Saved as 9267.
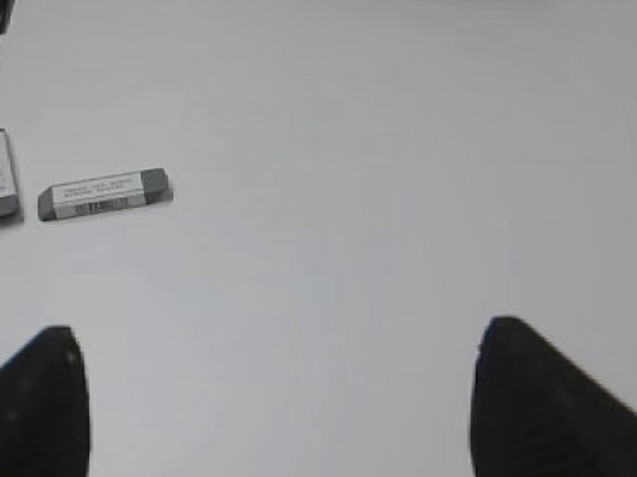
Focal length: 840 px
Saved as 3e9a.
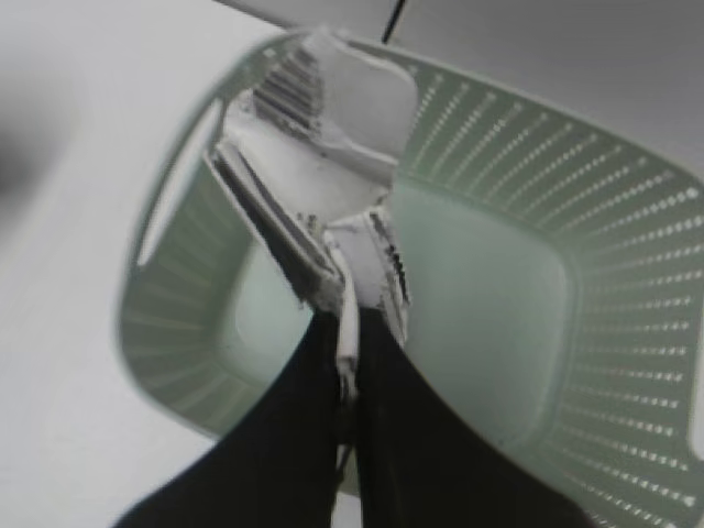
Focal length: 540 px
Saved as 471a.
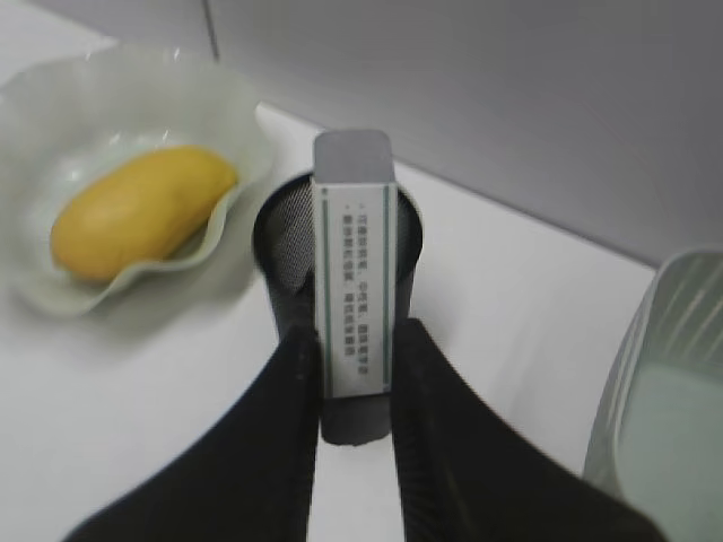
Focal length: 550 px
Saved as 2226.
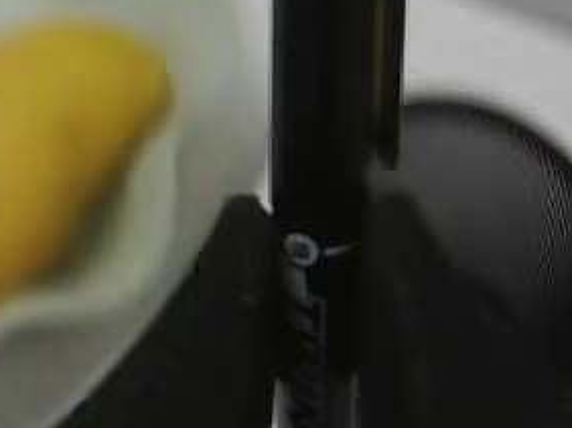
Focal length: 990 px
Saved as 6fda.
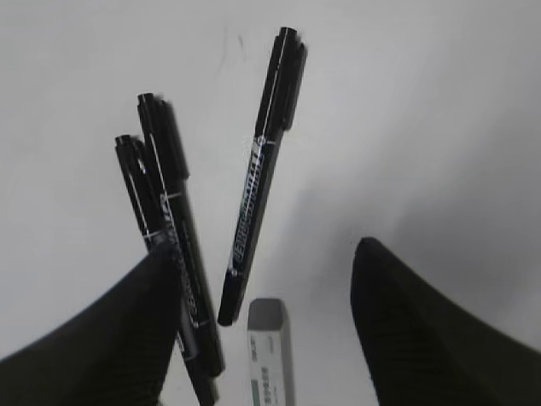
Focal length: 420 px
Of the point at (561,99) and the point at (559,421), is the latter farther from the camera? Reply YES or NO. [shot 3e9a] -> NO
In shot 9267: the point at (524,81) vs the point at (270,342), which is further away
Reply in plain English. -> Probably the point at (524,81).
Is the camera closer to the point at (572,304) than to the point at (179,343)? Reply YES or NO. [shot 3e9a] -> NO
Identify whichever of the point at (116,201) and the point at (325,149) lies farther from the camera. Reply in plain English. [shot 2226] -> The point at (116,201), it's more distant.
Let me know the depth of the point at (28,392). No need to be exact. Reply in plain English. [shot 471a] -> I'd say 12 inches.
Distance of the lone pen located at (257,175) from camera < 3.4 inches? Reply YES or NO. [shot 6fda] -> NO
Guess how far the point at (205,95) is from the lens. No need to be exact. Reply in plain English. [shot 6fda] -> It's about 8 inches away.
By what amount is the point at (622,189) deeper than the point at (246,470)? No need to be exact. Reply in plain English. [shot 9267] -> by 4 inches
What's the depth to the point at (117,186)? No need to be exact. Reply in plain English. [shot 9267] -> Roughly 16 inches from the viewpoint.
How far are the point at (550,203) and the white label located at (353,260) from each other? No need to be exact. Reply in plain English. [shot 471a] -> It's about 12 inches.
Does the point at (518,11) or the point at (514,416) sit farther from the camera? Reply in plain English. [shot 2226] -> My answer is the point at (518,11).
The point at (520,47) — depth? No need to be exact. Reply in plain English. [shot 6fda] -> Its depth is about 6 inches.
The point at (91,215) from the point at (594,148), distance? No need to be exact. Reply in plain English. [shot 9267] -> About 10 inches apart.
